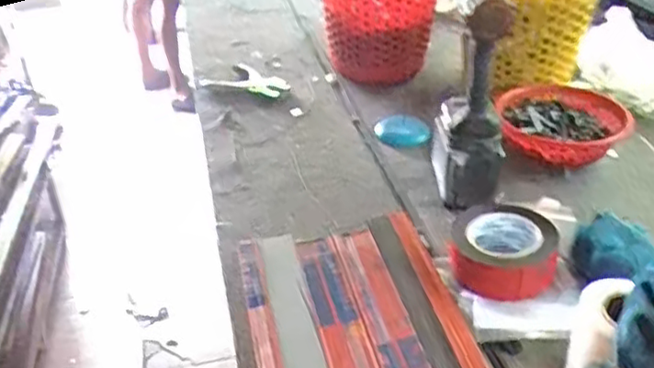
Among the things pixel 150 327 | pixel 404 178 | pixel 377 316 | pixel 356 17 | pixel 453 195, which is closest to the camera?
pixel 377 316

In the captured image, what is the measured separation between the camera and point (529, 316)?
29.65 inches

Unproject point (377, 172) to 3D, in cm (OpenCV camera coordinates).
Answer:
(7.8, -1.8, 103.3)

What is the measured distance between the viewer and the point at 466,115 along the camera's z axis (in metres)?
0.860

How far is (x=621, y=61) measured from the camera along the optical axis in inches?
47.82

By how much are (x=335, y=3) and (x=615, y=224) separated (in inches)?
23.94

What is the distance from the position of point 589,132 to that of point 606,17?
1.134ft

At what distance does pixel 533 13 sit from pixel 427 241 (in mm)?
416

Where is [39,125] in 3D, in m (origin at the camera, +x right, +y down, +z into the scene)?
(-0.689, -0.140, 1.621)

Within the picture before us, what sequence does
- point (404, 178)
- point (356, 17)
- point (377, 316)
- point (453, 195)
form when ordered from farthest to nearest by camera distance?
point (356, 17) → point (404, 178) → point (453, 195) → point (377, 316)

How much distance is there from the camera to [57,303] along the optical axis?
2057mm

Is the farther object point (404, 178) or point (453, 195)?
point (404, 178)

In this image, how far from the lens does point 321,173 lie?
107.9 cm

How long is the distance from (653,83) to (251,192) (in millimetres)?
738

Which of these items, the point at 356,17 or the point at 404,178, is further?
the point at 356,17

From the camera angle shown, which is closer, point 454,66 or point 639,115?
point 639,115

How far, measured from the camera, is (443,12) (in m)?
1.266

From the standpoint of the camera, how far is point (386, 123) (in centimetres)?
110.4

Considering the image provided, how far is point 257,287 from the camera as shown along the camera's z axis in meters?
0.771

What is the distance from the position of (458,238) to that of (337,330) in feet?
0.629

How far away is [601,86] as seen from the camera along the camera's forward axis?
1174 mm

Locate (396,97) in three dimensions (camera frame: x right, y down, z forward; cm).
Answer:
(12.1, -15.1, 117.9)

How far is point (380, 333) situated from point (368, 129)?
0.471 m
